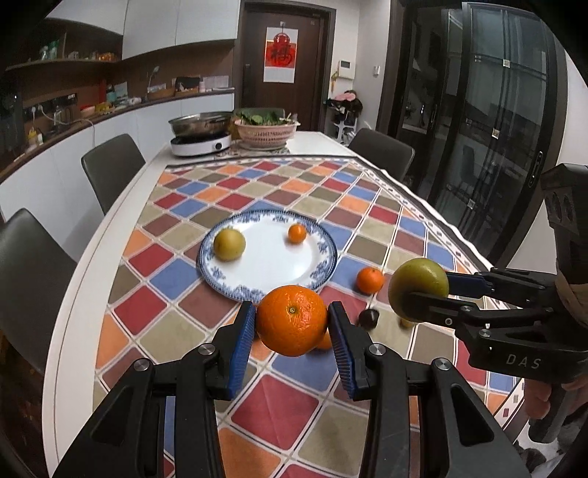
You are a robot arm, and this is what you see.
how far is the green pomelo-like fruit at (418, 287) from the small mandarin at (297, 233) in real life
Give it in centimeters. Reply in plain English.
Taking depth into account, the small mandarin at (297, 233) and the green pomelo-like fruit at (418, 287) are 25.1 centimetres apart.

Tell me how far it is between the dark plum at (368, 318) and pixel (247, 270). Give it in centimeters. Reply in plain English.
The distance from the dark plum at (368, 318) to pixel (247, 270) is 18.2 centimetres.

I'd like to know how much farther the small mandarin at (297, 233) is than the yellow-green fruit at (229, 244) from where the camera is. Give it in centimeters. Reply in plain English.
The small mandarin at (297, 233) is more remote from the camera than the yellow-green fruit at (229, 244) by 5.2 centimetres.

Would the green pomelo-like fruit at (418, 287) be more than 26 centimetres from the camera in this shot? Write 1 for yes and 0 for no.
0

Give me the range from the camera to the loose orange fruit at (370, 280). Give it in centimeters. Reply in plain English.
The camera is separated from the loose orange fruit at (370, 280) by 29.4 centimetres.

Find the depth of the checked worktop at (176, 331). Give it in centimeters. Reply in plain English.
The photo places the checked worktop at (176, 331) at a depth of 24.2 centimetres.

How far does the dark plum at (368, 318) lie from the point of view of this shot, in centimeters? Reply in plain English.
Relative to the camera, the dark plum at (368, 318) sits at a depth of 25.5 centimetres.

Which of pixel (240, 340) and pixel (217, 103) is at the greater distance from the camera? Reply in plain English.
For pixel (240, 340) versus pixel (217, 103), the deeper object is pixel (217, 103).

